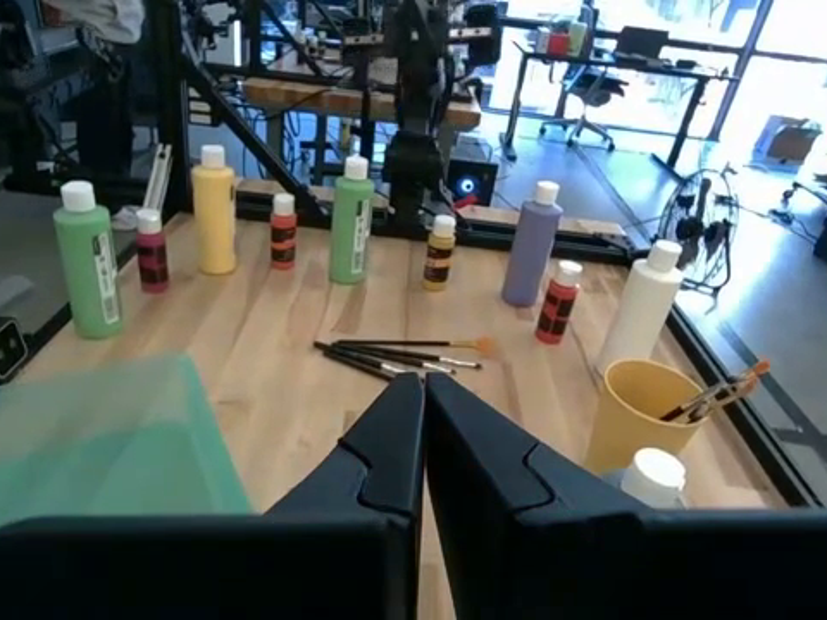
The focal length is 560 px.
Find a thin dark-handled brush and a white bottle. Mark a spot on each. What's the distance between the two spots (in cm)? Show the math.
Thin dark-handled brush: at (381, 352), depth ≈ 62.5 cm
White bottle: at (653, 283), depth ≈ 55.4 cm
Difference across the image ≈ 28.0 cm
Depth difference = 62.5 − 55.4 = 7.1 cm
Distance = √(difference across the image² + depth difference²) = √(28.0² + 7.1²) = 28.9 cm
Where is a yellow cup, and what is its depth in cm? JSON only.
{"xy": [646, 388], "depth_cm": 47.5}
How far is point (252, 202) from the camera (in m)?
0.921
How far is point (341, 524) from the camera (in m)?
0.035
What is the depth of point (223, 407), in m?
0.528
